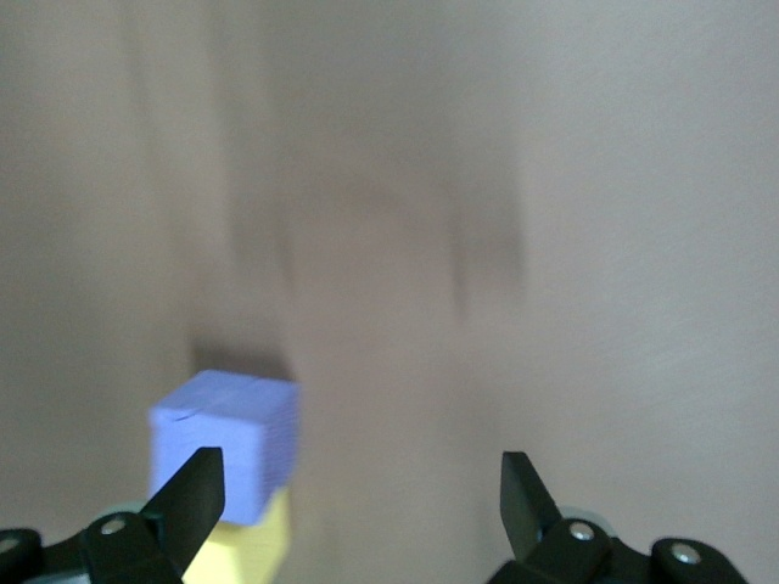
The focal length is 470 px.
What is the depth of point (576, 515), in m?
0.26
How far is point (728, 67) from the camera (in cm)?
20.1
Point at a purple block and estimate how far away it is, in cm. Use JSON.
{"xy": [245, 414], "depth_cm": 24.5}
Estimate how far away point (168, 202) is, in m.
0.29
